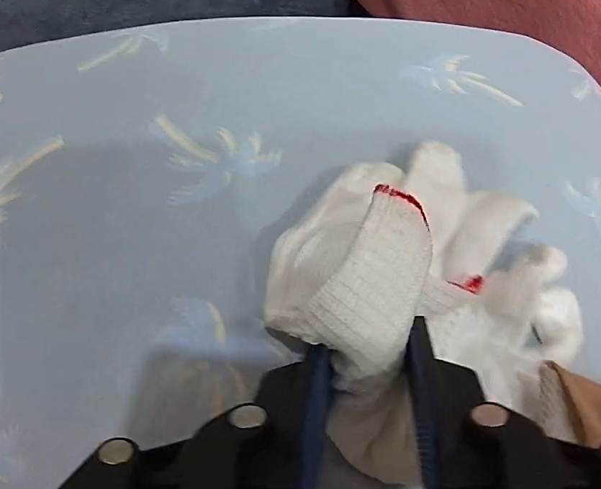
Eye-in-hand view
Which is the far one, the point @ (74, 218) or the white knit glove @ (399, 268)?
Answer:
That's the point @ (74, 218).
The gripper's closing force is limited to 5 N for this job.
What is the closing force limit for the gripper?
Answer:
The closing force limit is 5 N.
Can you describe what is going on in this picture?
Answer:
A black gripper is at the bottom of the view, with its jaws around part of some white knit gloves with red edging. The gloves lie on a light blue surface printed with palm trees. Bits of dark and reddish material show along the top edge, and something brown is at the right.
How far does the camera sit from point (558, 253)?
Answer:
It's about 13.0 centimeters away.
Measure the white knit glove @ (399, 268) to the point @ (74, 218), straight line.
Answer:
I'd say 11.3 centimeters.
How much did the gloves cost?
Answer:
Can't tell from the photo.
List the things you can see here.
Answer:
White knit gloves with red trim, a light blue surface with a palm tree print, a black gripper, and part of something brown.
